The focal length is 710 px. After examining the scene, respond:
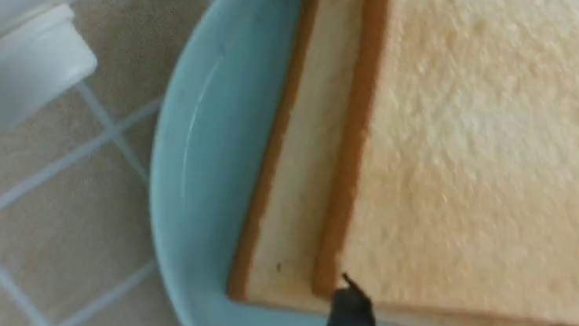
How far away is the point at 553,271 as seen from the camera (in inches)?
8.54

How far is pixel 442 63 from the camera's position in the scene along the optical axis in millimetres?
199

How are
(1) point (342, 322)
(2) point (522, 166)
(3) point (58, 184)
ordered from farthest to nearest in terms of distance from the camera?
1. (2) point (522, 166)
2. (3) point (58, 184)
3. (1) point (342, 322)

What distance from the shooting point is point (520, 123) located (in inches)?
8.32

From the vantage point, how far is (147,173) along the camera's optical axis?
0.647ft

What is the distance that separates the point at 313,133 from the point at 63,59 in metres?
0.078

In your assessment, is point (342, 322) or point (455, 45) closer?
point (342, 322)

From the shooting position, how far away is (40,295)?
187 mm

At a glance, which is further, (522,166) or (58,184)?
(522,166)

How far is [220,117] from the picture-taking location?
20.1 centimetres

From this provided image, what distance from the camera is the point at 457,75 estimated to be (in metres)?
0.201

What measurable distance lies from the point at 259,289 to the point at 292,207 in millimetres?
24

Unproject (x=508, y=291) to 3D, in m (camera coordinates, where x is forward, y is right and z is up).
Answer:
(0.209, 0.065, -0.038)

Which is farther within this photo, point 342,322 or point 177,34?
point 177,34

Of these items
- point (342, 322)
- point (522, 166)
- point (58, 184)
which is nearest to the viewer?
point (342, 322)

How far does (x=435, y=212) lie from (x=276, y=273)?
48 millimetres

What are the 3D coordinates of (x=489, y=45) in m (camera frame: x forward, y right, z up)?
(0.206, 0.059, 0.034)

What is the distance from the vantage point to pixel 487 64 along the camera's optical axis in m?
0.206

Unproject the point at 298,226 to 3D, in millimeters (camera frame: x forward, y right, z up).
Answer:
(192, 2, -17)

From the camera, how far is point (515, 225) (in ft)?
0.692

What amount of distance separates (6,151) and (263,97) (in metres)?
0.070

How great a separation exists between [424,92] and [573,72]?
5.7 centimetres

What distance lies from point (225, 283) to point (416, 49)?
84 millimetres
